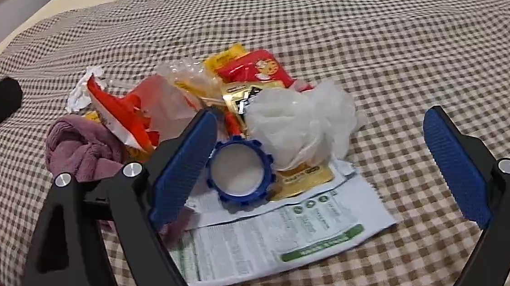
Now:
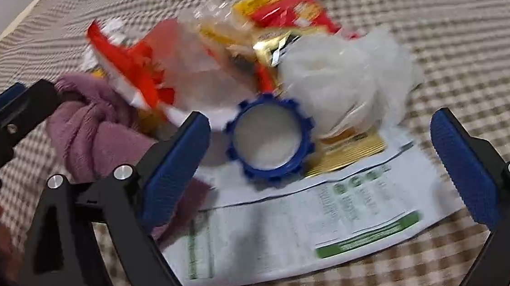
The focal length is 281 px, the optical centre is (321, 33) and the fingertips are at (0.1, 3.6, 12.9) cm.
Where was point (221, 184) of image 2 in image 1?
[202, 209]
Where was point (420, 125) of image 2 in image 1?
[363, 159]
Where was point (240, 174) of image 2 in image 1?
[217, 200]
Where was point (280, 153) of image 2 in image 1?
[249, 183]
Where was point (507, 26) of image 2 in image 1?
[446, 70]
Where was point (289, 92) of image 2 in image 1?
[253, 135]
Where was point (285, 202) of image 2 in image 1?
[254, 221]
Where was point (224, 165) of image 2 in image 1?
[203, 194]
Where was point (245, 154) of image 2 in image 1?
[221, 184]
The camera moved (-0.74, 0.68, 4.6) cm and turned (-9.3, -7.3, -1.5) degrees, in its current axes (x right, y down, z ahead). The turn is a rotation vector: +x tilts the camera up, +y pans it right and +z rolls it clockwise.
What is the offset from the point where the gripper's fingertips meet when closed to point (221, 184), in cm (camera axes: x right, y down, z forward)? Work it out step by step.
Same point in image 1: (202, 209)
Lens distortion: too large to triangulate
Depth ≈ 14.5 cm
Right of the camera ≈ -6.1 cm
Down from the camera ≈ 9.2 cm
Offset = (right, down, depth) − fingertips = (-6.1, 9.2, 14.5) − (0.1, 3.6, 12.9) = (-6.2, 5.6, 1.6) cm
Is that point where the fingertips would close? no
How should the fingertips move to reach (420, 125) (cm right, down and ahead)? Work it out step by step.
Same point in image 1: (363, 159)
Lens distortion: too large to triangulate
Depth ≈ 17.5 cm
Right of the camera ≈ 6.8 cm
Down from the camera ≈ 6.3 cm
Offset = (right, down, depth) − fingertips = (6.8, 6.3, 17.5) − (0.1, 3.6, 12.9) = (6.7, 2.7, 4.6) cm
Is that point where the fingertips would close? no
